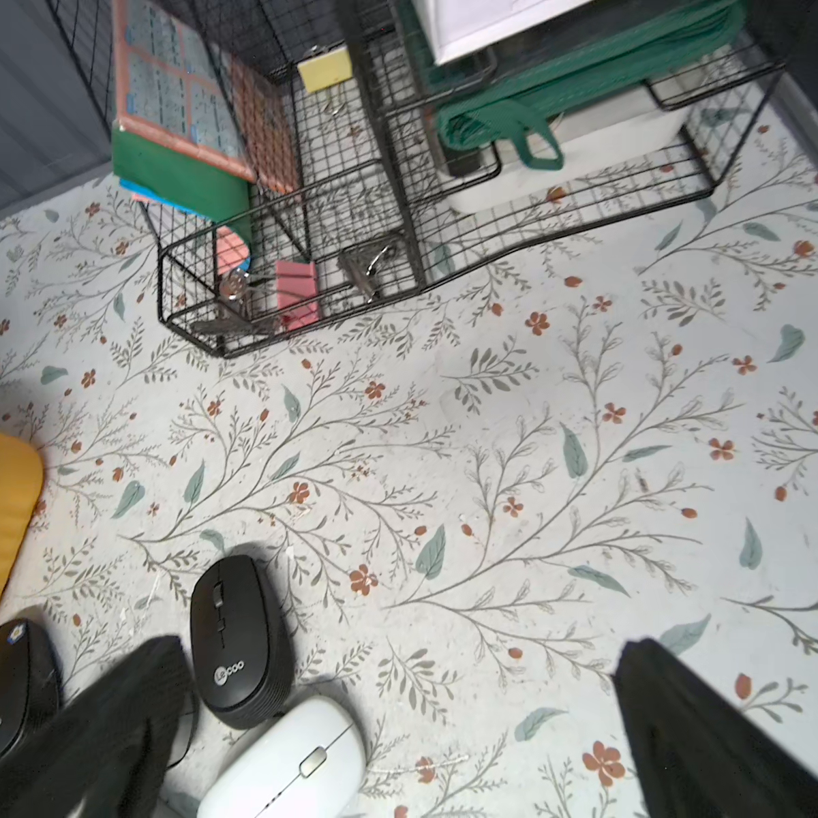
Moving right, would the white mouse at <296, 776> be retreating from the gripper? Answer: no
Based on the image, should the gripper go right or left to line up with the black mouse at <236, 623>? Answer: left
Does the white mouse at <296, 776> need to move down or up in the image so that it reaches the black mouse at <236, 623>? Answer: up
